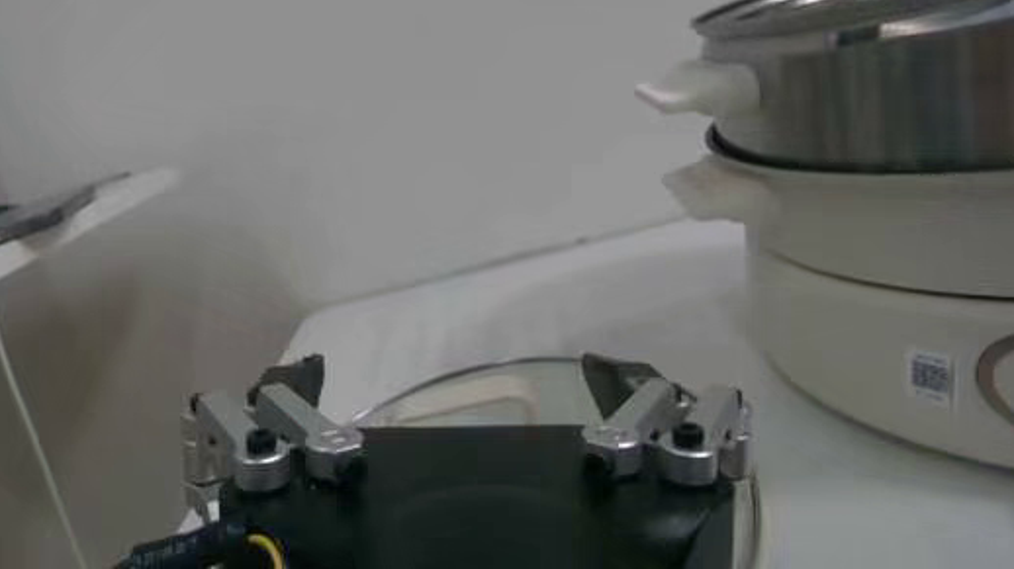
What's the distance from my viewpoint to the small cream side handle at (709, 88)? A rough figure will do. Somewhere near 32cm.
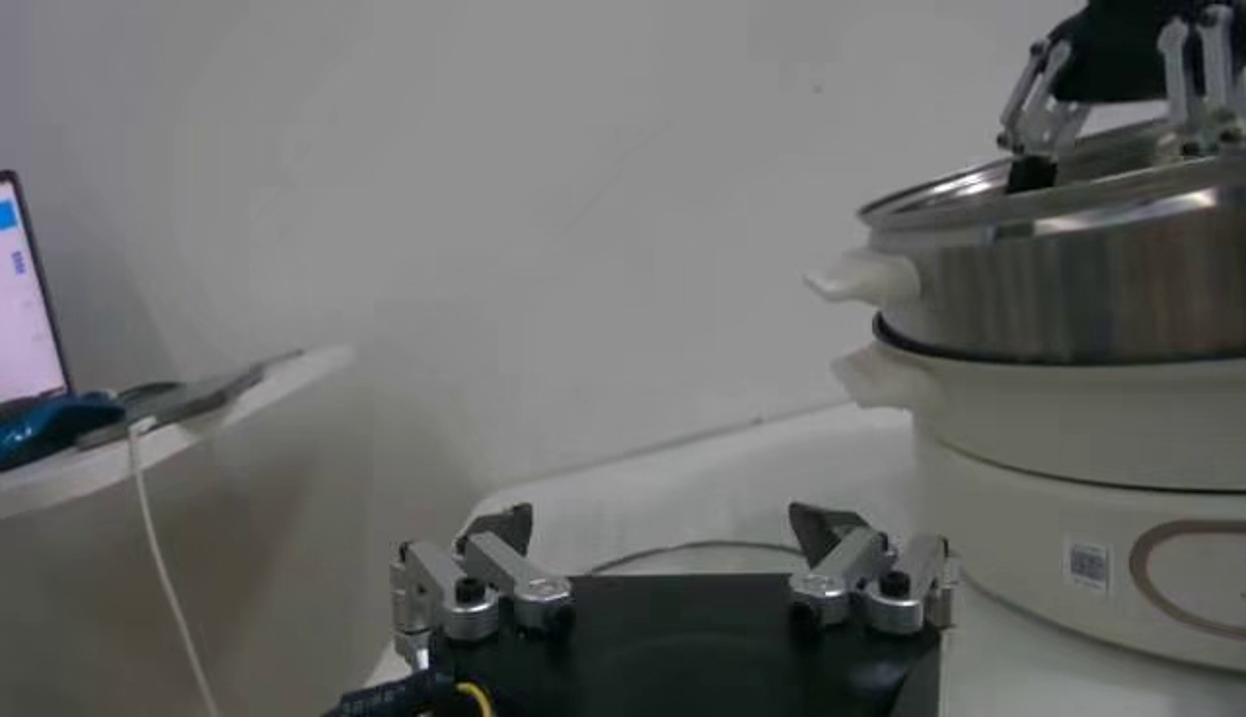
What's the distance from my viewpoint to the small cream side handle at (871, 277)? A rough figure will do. Somewhere near 33cm.
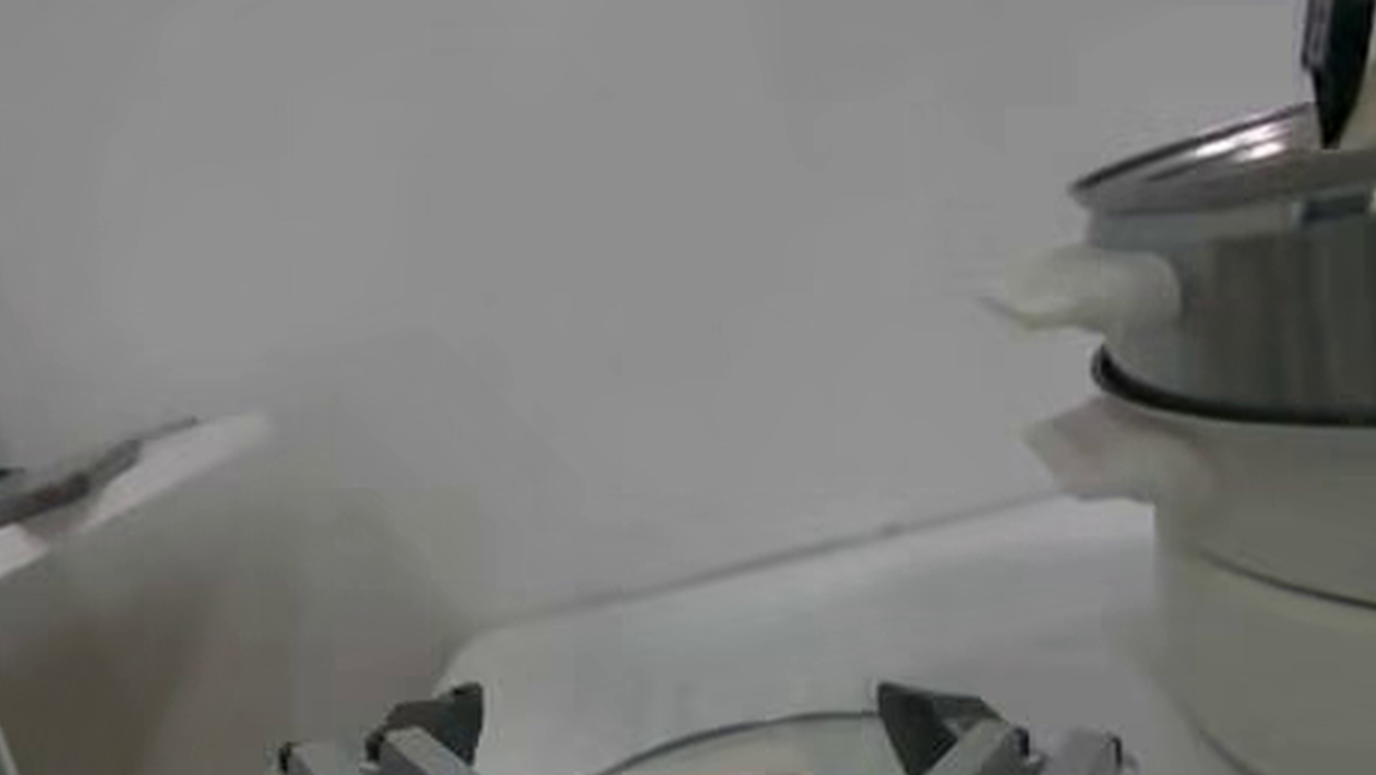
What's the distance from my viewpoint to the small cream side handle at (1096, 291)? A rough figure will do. Somewhere near 31cm.
